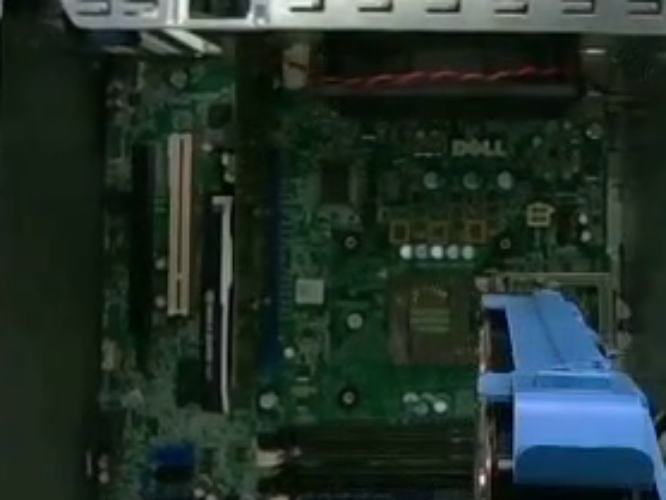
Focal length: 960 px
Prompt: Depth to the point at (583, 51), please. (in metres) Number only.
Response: 0.326

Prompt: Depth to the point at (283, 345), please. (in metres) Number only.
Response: 0.474

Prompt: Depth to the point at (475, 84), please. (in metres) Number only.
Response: 0.312

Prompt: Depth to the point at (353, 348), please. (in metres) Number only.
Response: 0.470

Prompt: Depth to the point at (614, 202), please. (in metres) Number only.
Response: 0.449

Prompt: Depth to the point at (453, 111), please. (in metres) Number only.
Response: 0.420

